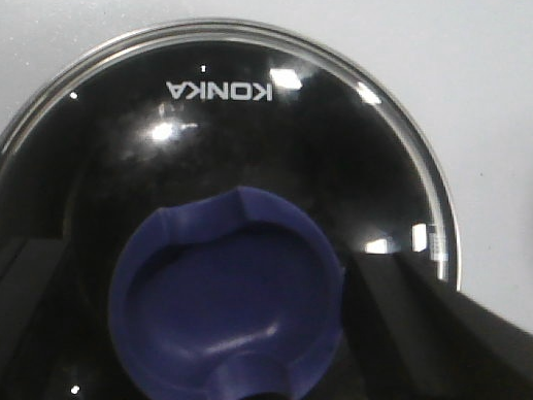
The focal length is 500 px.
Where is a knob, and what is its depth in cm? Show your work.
Position in the image: (227, 299)
Opposite edges: (200, 200), (252, 395)
Apparent size = √((252 - 200)² + (395 - 200)²) = 202 px
Real size ≈ 5.1 cm
Depth = focal length × real size / apparent size = 500 × 5.1 / 202 = 12.6 cm
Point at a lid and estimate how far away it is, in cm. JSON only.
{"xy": [222, 134], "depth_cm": 17.2}
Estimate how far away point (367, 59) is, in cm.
26.9
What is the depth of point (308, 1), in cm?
26.8
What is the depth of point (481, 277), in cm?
27.1
